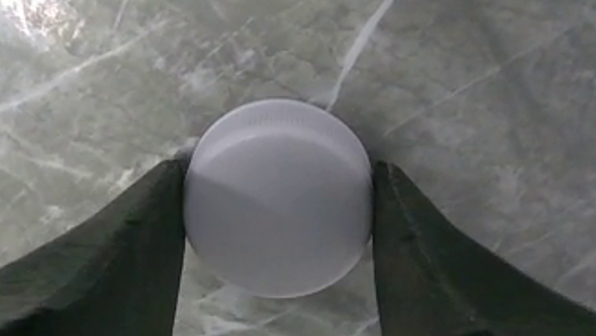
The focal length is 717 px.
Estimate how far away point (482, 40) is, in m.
0.141
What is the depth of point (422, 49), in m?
0.142
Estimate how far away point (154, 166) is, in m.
0.141
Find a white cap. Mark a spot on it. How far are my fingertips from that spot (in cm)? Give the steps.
Where the fingertips would meet: at (277, 181), depth ≈ 14.9 cm
White cap: at (278, 188), depth ≈ 13.8 cm
Forward = object depth - fingertip depth = 13.8 - 14.9 = -1.1 cm
Right of the fingertips ≈ 0.1 cm
Down from the fingertips ≈ 0.0 cm
Distance = √(forward² + right² + down²) = √((-1.1)² + 0.1² + 0.0²) = 1.1 cm
